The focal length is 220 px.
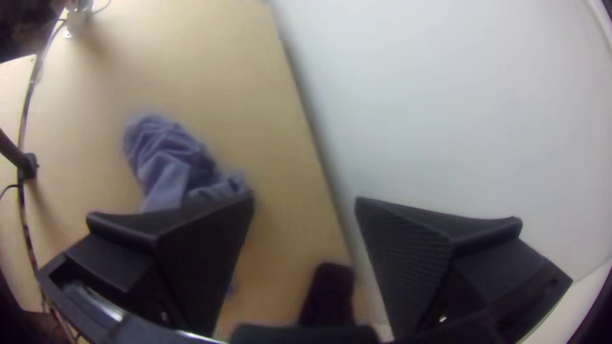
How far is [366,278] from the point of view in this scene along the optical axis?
0.761m

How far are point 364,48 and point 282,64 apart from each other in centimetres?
30.4

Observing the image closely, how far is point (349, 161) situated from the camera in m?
0.795

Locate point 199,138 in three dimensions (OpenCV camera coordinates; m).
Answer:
(-0.221, -0.016, 0.417)

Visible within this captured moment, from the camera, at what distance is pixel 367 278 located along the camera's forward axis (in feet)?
2.479

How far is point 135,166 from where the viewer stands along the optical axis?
0.970 ft

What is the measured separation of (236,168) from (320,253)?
1.035 feet

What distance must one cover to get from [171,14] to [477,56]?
89.1 centimetres

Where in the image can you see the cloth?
[167,156]

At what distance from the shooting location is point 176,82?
409mm

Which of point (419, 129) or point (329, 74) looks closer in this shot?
point (419, 129)

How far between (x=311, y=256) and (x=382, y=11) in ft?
2.722

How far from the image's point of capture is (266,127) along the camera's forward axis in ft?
1.831

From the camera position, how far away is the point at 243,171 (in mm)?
466

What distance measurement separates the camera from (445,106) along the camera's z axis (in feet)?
1.826

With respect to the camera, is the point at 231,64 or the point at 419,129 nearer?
the point at 231,64

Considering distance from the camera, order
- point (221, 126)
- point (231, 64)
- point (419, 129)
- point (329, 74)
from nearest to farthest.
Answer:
point (221, 126) < point (231, 64) < point (419, 129) < point (329, 74)

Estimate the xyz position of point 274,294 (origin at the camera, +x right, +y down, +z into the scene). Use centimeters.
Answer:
(-7.1, 33.0, 40.1)
